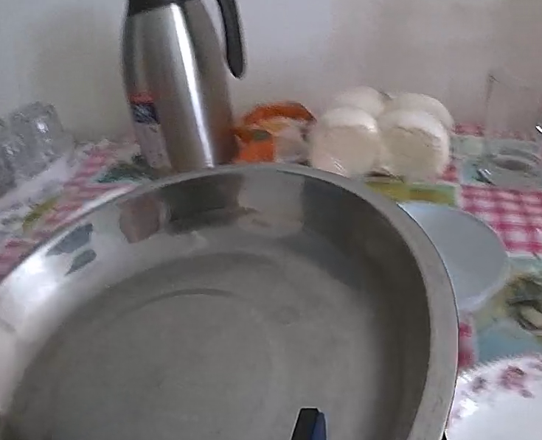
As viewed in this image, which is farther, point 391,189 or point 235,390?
point 391,189

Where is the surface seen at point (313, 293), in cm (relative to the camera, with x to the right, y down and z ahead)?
(1.8, 3.1, 18.9)

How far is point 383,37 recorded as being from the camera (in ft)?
1.947

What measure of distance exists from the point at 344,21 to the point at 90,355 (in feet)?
1.825

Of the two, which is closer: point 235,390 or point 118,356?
point 235,390

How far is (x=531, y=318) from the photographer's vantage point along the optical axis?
28.0 centimetres

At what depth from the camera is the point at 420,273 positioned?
14.1cm

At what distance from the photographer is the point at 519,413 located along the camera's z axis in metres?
0.212

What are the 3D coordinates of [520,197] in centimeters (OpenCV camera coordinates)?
(25.1, -3.2, 41.4)

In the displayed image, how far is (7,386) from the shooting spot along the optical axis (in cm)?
19.1

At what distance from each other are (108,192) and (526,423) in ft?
1.732

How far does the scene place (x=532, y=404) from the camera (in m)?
0.214

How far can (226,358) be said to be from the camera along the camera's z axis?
0.179 meters

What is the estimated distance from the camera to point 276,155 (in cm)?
51.5

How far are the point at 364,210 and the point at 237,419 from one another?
95 mm

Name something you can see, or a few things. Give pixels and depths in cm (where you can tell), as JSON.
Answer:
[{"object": "white dish", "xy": [465, 251], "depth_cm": 29.5}, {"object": "glass mug", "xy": [524, 119]}]

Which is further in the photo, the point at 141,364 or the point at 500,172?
the point at 500,172

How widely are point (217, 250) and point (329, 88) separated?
19.18 inches
